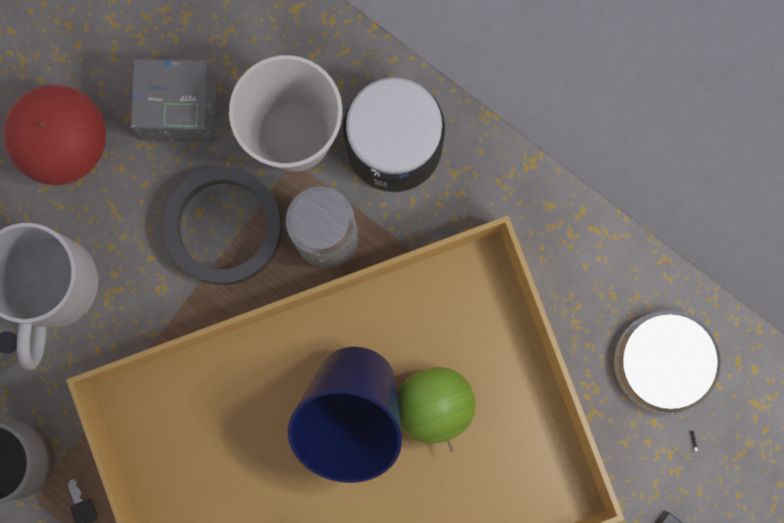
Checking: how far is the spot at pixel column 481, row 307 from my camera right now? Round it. 135 cm.
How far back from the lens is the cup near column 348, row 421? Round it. 132 cm.
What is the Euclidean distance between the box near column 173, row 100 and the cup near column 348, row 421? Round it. 30 cm.
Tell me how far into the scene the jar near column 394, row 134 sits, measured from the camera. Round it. 127 cm.
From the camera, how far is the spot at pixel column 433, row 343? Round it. 135 cm.
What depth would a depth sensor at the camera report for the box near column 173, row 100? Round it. 131 cm.
